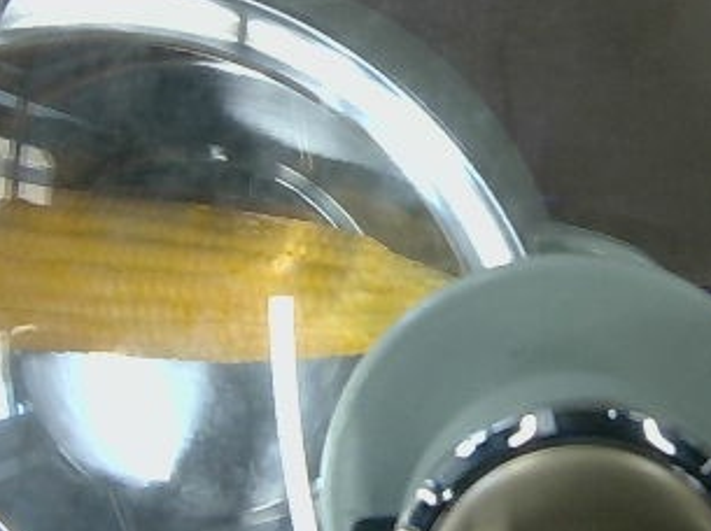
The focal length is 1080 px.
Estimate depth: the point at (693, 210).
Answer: About 384 millimeters from the camera.
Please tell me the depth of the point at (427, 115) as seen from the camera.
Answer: It's about 222 millimeters away.
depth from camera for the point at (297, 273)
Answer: I'd estimate 243 millimeters.
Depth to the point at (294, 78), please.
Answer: It's roughly 220 millimeters from the lens.
